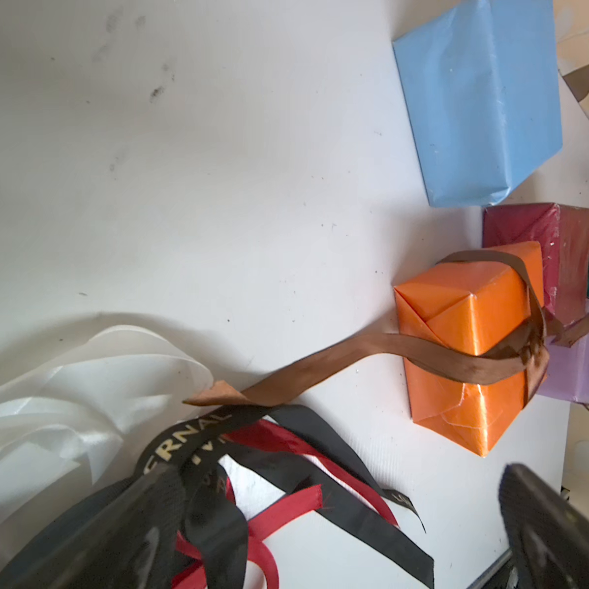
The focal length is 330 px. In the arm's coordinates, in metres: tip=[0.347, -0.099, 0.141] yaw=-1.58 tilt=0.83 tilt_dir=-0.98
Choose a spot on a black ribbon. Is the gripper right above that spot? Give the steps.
Black ribbon: at (198, 434)
Where the gripper would land: (194, 382)
Gap right in the picture ≈ -0.009 m
Gap up in the picture ≈ -0.015 m
Picture right, in the arm's axes = (cos(yaw), sin(yaw)) = (cos(-1.58), sin(-1.58)) = (-0.009, -1.000)
Picture up, in the arm's axes = (-sin(yaw), cos(yaw)) = (1.000, -0.009)
Move = gap right * picture right + gap up * picture up = -0.009 * (-0.009, -1.000) + (-0.015) * (1.000, -0.009) = (-0.015, 0.009) m
Goal = tip + move = (0.347, -0.099) + (-0.015, 0.009) = (0.332, -0.090) m
Distance to move = sqrt((-0.015)^2 + 0.009^2) = 0.017 m
Lined up (within 0.02 m)? 0.017 < 0.02, so yes
